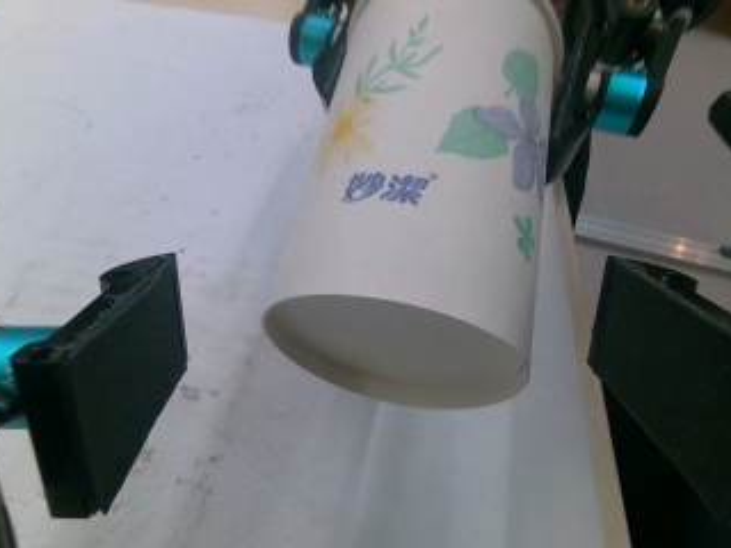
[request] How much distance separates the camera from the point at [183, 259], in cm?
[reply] It's about 24.9 centimeters away.
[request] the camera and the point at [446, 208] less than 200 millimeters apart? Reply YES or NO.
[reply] YES
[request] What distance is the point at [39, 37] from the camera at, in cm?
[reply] About 40.3 centimeters.
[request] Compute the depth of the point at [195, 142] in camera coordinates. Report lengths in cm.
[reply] It's roughly 31.8 centimeters from the lens.
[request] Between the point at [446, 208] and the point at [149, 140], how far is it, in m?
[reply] Around 0.279 meters.
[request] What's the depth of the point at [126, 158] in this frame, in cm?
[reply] 30.0 centimeters from the camera.
